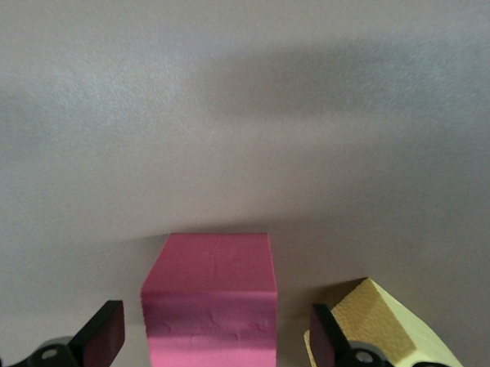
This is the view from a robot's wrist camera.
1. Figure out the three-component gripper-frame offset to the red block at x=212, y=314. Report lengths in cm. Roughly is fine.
left: 0 centimeters, then up: 2 centimeters, then back: 3 centimeters
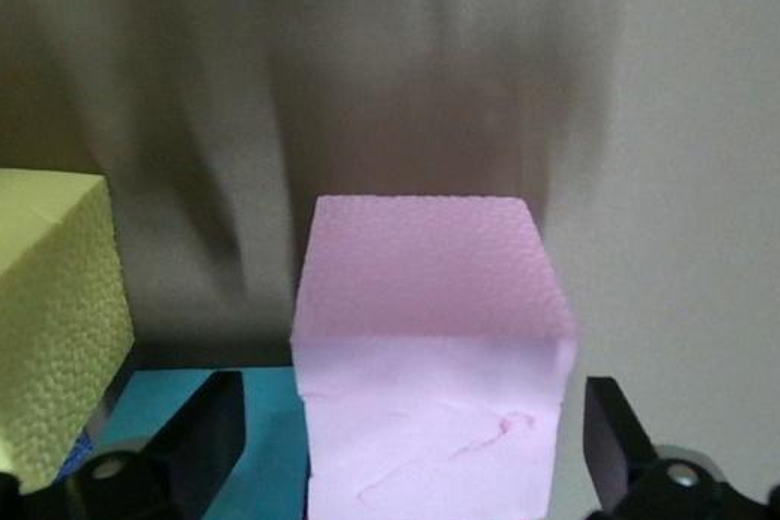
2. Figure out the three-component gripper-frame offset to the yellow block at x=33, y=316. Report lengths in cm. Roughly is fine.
left: 8 centimeters, then up: 4 centimeters, then back: 4 centimeters
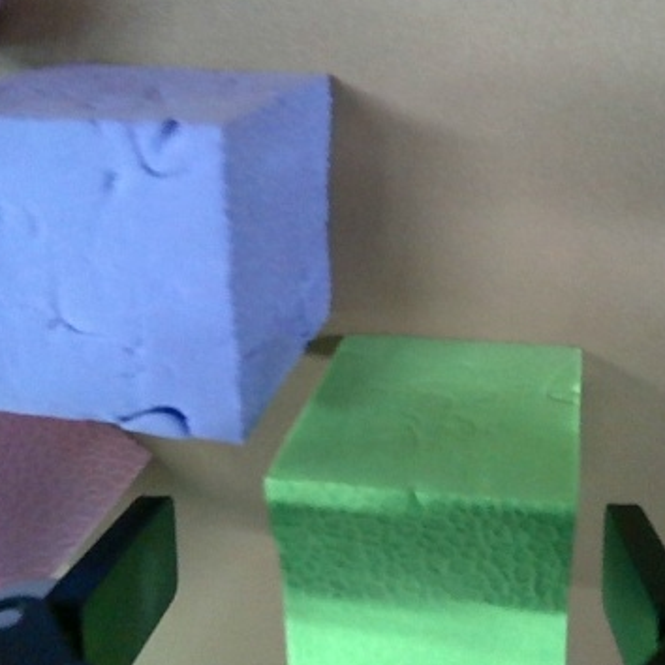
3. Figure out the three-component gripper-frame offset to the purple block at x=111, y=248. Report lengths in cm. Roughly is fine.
left: 4 centimeters, then up: 7 centimeters, then back: 4 centimeters
